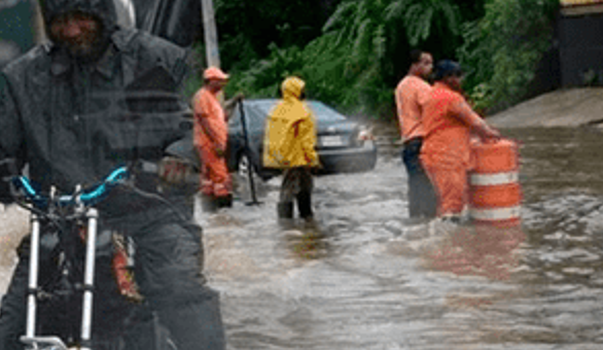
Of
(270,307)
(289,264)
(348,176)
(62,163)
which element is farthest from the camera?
(348,176)

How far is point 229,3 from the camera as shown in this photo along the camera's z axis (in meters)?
53.1

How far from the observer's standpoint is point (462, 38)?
163 feet

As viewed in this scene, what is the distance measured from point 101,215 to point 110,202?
6cm

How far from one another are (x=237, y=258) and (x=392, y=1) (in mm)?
34842

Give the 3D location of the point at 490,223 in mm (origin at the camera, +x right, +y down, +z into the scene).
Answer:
(1640, 418, 17162)

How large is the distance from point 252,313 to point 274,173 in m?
12.3

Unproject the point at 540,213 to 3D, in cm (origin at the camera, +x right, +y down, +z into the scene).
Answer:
(232, 37, 1925)

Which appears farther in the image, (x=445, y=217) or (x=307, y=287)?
(x=445, y=217)

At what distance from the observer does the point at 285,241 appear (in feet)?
56.3

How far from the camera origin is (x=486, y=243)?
15.9 metres

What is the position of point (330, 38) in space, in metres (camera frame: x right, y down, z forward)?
(0.76, -3.58, 52.20)

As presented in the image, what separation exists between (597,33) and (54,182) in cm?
3844

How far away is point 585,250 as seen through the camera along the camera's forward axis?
1529 centimetres

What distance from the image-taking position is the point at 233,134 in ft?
89.4

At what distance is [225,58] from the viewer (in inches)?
2126

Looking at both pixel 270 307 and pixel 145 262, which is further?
pixel 270 307

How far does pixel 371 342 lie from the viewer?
34.7 ft

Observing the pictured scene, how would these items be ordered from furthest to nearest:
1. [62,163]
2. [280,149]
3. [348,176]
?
[348,176], [280,149], [62,163]

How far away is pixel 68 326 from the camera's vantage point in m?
6.70

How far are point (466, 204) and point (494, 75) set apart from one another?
94.3ft

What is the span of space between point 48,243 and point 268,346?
4.15 meters

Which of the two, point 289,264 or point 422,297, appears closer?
point 422,297
